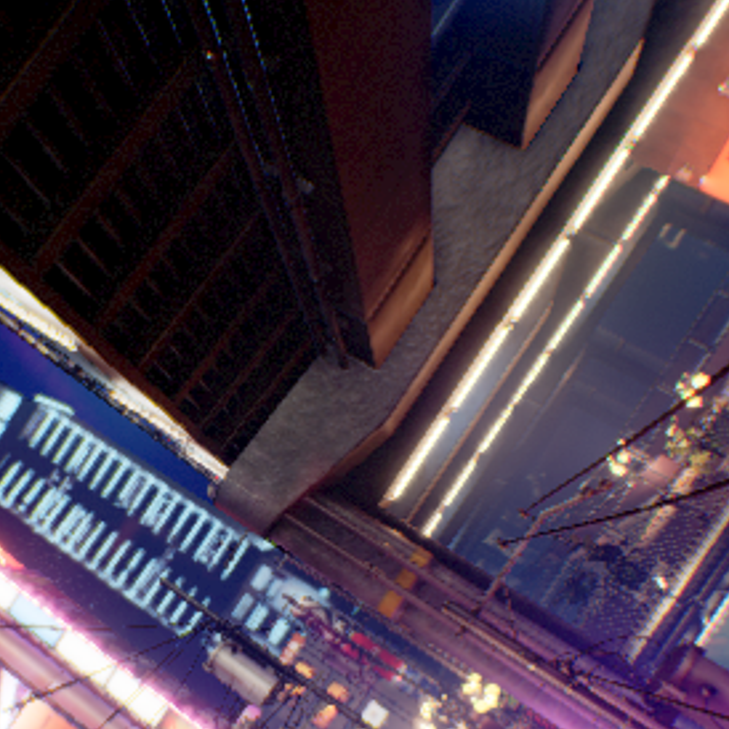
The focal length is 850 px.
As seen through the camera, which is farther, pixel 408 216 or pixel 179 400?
pixel 408 216

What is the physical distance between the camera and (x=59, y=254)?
365 inches

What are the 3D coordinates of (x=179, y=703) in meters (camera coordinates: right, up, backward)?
(-12.13, -22.35, -52.24)

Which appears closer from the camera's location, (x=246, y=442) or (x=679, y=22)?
(x=246, y=442)

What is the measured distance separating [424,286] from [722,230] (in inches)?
1790

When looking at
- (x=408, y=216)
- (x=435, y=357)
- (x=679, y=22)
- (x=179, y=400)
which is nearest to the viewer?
(x=179, y=400)

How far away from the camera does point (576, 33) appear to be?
1874 centimetres

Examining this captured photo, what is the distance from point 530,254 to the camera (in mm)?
20579

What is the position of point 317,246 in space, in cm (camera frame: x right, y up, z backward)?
(-84, 175, -1390)

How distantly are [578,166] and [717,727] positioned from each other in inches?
520

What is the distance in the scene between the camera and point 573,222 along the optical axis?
70.3 feet

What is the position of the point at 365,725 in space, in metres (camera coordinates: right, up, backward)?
(0.02, -8.22, -18.66)

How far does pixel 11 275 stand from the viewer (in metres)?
8.69

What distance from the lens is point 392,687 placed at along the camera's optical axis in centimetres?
6149

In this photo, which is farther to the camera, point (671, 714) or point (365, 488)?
point (365, 488)

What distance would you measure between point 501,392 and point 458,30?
60.6 feet

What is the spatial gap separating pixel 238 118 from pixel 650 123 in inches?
889

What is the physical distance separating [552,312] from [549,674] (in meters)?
24.3

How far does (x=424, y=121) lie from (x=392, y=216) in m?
1.54

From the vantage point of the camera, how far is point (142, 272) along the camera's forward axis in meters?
11.0

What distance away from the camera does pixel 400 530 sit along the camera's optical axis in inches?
739

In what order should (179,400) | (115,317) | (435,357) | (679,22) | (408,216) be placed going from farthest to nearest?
(679,22) → (435,357) → (408,216) → (179,400) → (115,317)

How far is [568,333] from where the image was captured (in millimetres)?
56249
